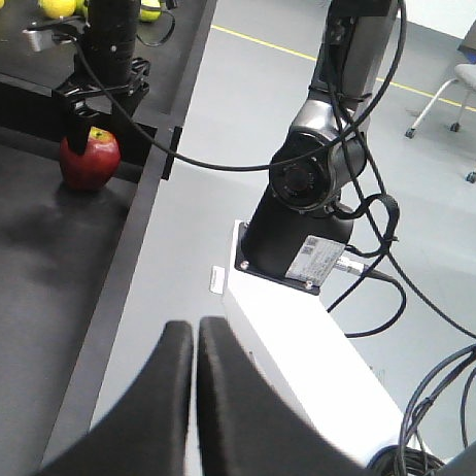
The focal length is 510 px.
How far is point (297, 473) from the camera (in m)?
0.06
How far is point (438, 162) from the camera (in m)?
2.86
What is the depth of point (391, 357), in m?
1.64
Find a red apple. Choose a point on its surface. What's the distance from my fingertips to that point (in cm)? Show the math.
Where the fingertips would meet: at (200, 354), depth ~ 12.0 cm
Red apple: at (86, 172), depth ~ 64.4 cm
Forward = object depth - fingertip depth = 64.4 - 12.0 = 52.4 cm
Right of the fingertips ~ -14.4 cm
Down from the fingertips ~ -10.0 cm
Straight-line distance = sqrt(forward**2 + right**2 + down**2) = sqrt(52.4**2 + (-14.4)**2 + (-10.0)**2) = 55.3 cm
